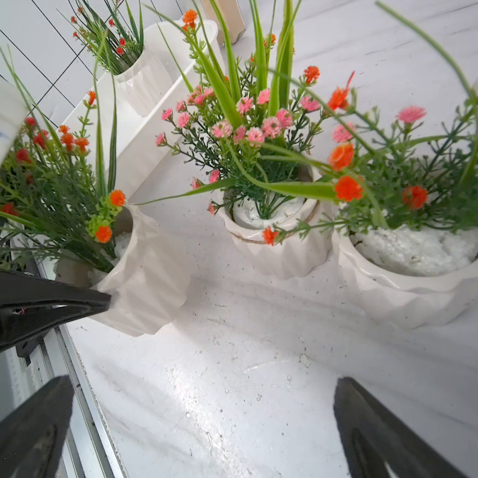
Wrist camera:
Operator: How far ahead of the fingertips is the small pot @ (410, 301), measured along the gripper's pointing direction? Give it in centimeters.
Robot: 5.9 centimeters.
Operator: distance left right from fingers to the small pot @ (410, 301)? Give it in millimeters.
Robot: 118 millimeters to the right.
